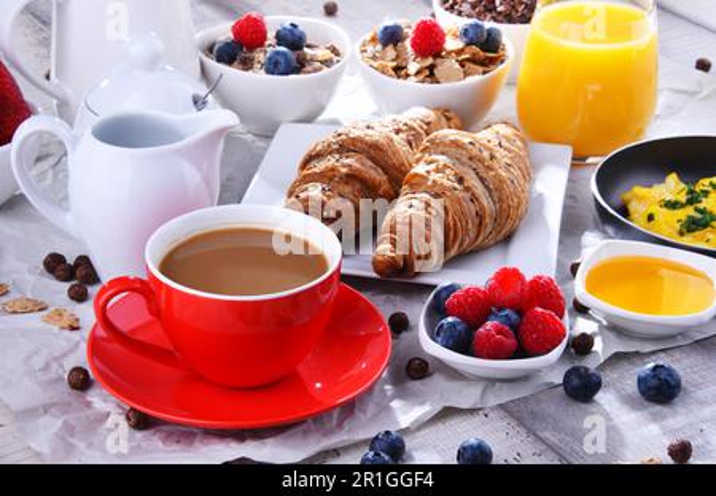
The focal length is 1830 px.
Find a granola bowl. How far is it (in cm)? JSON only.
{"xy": [438, 93], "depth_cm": 123.5}
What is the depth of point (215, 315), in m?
0.950
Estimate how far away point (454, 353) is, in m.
1.001
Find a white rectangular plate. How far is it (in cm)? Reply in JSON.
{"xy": [462, 267], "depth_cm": 110.3}
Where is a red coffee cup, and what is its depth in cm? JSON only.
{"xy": [231, 320], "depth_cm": 95.1}
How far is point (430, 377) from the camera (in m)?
1.024
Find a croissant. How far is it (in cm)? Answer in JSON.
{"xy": [363, 162], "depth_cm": 114.4}
